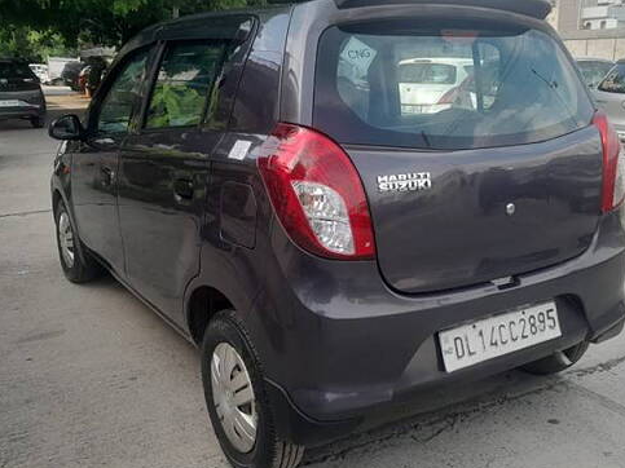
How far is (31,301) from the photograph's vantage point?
14.5ft

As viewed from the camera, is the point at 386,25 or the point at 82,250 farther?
the point at 82,250

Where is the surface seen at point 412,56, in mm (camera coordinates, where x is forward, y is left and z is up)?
(2388, -352, 628)

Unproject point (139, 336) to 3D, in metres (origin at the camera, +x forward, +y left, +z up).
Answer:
(3.84, 0.97, -0.58)

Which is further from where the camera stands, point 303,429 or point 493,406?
point 493,406

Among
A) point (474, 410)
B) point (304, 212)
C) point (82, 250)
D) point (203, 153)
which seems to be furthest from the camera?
point (82, 250)

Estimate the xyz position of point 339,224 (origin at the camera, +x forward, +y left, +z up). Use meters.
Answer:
(2.08, -0.08, 0.03)

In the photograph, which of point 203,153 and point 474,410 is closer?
point 203,153

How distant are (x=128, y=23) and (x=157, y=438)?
17426mm

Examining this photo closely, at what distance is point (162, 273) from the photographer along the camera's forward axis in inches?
118

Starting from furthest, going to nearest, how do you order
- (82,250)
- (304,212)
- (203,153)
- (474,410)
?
(82,250), (474,410), (203,153), (304,212)

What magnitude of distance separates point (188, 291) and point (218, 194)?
51 cm

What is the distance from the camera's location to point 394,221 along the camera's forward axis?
2.14m

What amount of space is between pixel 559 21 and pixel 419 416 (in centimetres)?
6688

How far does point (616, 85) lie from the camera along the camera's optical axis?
25.9 feet

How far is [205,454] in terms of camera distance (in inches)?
106

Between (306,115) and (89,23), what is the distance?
21227 mm

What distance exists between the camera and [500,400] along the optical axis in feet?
10.1

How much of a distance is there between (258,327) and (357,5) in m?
1.12

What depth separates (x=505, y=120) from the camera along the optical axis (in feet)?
8.12

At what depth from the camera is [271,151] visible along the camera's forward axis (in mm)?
2165

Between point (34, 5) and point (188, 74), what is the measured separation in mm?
15574

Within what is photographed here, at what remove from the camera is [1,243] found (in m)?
5.85
